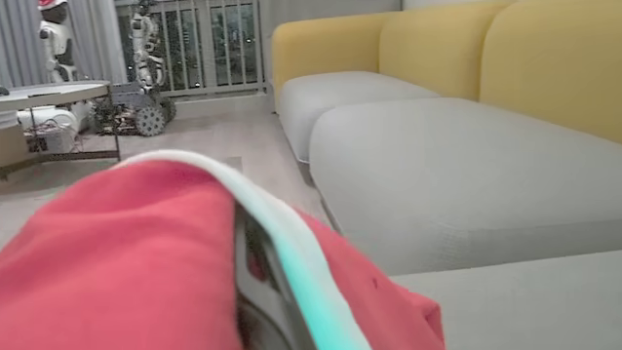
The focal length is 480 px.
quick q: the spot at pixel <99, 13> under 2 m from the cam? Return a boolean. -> false
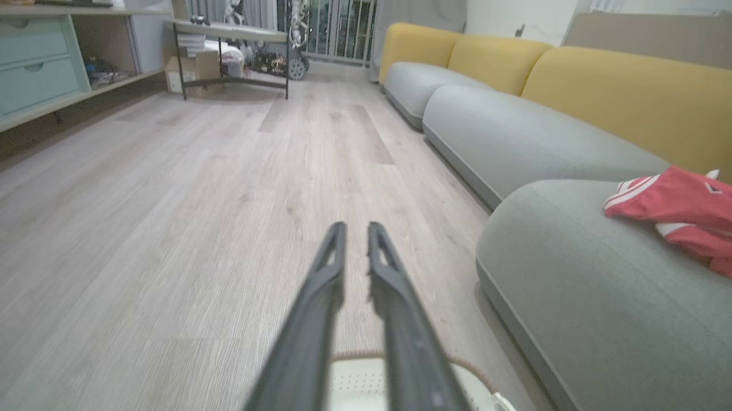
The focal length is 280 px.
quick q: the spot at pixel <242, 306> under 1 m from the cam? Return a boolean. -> true
